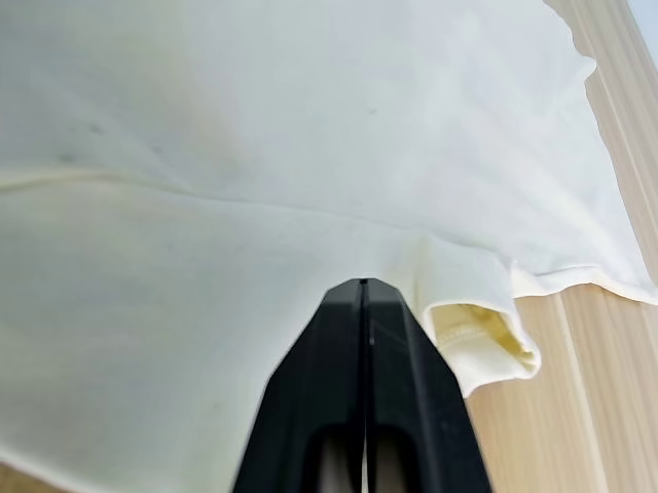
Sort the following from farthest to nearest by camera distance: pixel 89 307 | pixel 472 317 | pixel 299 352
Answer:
pixel 472 317 > pixel 89 307 > pixel 299 352

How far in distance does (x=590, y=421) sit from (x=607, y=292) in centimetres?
11.1

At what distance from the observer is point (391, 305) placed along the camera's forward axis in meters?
0.072

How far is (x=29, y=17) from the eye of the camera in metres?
0.104

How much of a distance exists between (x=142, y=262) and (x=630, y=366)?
333 mm

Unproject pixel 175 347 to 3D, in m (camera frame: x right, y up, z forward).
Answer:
(-0.052, -0.027, 0.103)

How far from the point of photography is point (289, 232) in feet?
0.403

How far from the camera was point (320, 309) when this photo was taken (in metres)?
0.074

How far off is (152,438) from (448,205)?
0.166 m

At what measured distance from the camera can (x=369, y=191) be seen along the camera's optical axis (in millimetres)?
148

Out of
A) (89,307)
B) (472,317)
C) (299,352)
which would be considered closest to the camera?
(299,352)

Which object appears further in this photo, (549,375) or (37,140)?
(549,375)

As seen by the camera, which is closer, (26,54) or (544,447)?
(26,54)

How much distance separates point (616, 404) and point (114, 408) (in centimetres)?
29.5

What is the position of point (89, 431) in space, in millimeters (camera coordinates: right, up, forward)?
(-72, -49, 91)

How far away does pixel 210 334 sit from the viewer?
0.106 m

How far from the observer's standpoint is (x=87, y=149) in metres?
0.106

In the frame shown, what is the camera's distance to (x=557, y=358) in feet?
0.633

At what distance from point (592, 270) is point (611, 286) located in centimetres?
3.1

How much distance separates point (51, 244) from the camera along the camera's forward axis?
98mm

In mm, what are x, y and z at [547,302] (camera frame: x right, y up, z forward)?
(138, -24, 203)

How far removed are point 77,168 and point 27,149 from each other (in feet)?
0.047
